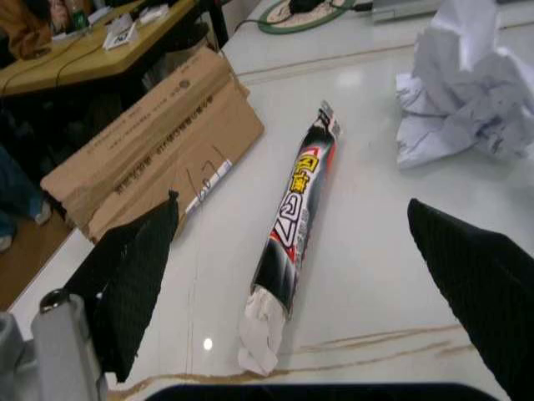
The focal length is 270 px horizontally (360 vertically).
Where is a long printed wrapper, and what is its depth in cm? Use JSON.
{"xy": [269, 302], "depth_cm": 17.7}
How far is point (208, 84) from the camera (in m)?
0.32
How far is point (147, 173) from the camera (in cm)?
27.4
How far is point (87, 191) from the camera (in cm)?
24.6
